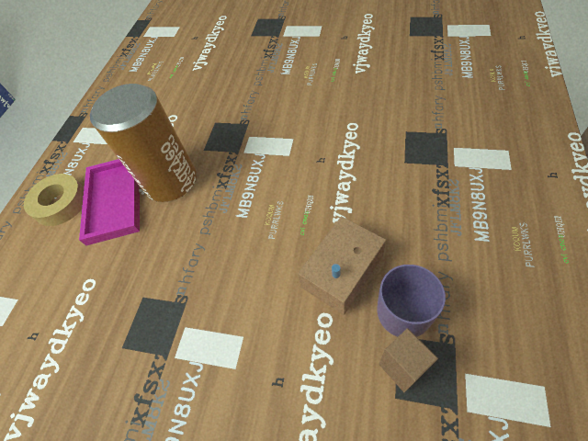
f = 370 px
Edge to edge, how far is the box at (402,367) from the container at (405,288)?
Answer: about 7 millimetres
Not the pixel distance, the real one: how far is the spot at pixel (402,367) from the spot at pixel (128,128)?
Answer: about 307 millimetres
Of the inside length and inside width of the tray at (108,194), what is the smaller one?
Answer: about 51 millimetres
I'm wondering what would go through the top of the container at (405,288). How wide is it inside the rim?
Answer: about 48 millimetres
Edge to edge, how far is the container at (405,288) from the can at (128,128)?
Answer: about 249 millimetres
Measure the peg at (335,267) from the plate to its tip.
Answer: about 14 millimetres
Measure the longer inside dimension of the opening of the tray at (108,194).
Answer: about 99 millimetres
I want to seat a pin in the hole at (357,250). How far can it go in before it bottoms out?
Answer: about 4 millimetres
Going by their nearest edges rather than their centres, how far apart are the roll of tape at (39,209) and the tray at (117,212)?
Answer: about 5 millimetres
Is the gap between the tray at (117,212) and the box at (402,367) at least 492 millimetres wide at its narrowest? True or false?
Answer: false
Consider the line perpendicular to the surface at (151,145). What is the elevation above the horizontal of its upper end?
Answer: about 0°
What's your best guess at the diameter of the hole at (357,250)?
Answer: about 7 millimetres
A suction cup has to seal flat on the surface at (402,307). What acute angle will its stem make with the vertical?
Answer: about 0°
